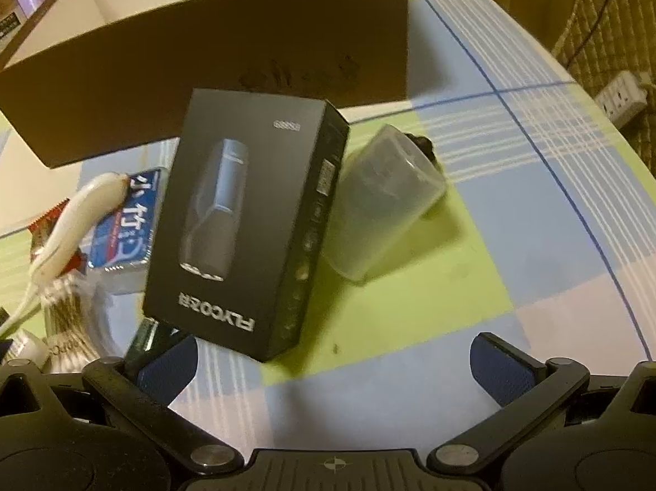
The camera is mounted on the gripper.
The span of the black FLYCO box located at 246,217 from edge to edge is 3.4 in.
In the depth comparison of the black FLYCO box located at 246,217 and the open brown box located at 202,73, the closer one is the black FLYCO box.
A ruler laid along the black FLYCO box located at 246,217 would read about 4.9 in.
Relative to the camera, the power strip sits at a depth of 22.6 in.
